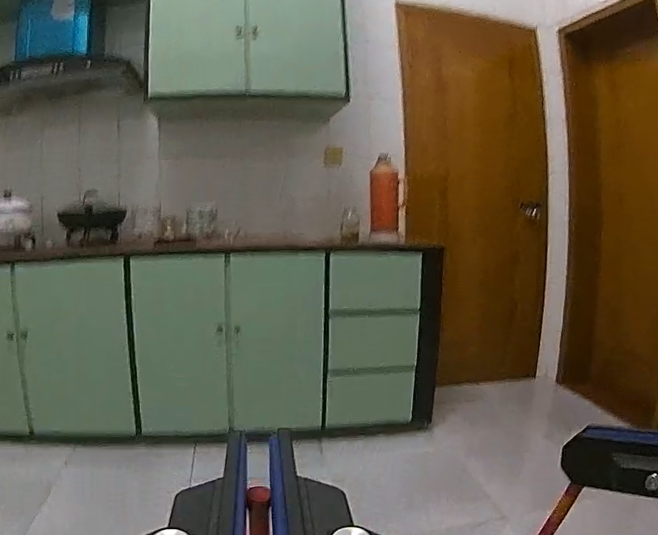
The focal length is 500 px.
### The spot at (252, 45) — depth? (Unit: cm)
179 centimeters

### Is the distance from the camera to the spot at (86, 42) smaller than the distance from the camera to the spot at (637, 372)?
Yes

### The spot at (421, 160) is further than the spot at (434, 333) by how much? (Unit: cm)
49 centimeters

